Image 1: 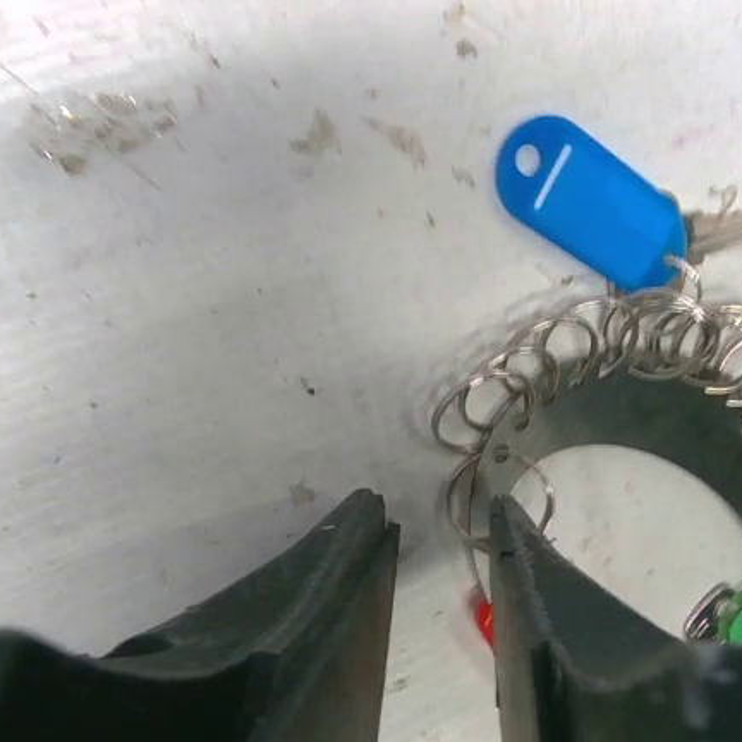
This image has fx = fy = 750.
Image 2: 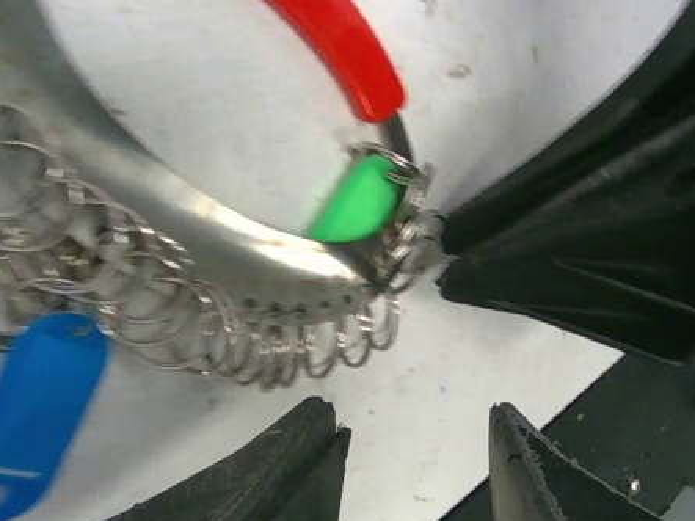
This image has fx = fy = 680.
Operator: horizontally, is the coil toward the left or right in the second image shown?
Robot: left
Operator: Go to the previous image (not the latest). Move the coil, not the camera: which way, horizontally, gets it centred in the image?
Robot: left
